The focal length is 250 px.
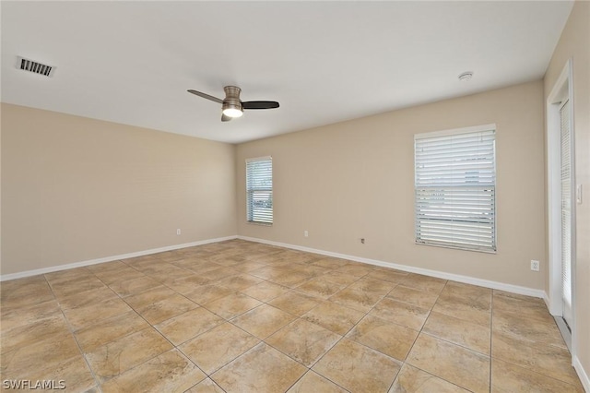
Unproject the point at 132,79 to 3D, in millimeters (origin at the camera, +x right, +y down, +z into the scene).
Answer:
(-1900, -1362, 2904)

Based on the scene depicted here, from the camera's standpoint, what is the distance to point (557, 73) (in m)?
2.28

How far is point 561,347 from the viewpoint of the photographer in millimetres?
1987

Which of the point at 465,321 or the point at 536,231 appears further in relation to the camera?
the point at 536,231

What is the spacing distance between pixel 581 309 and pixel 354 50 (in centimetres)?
263

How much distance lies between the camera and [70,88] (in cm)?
313

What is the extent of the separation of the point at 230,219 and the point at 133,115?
130 inches

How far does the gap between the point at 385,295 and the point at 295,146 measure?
3.51 m

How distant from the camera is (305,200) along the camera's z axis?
5281mm

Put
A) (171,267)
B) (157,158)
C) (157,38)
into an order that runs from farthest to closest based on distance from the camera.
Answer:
(157,158) → (171,267) → (157,38)

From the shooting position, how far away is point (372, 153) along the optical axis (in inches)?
167

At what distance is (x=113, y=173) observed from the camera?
468 cm

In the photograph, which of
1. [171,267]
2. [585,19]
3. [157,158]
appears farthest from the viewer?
[157,158]

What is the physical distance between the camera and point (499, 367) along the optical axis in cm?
178

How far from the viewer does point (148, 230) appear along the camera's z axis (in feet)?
16.9

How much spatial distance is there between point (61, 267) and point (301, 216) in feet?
14.0

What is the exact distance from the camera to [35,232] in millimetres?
3881

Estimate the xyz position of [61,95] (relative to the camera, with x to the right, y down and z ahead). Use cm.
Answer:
(-315, -136, 336)

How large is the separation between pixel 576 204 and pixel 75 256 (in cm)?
633

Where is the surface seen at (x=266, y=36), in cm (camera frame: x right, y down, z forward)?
(-24, -138, 214)

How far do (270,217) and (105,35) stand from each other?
14.7ft

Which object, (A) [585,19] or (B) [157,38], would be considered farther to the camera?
(B) [157,38]
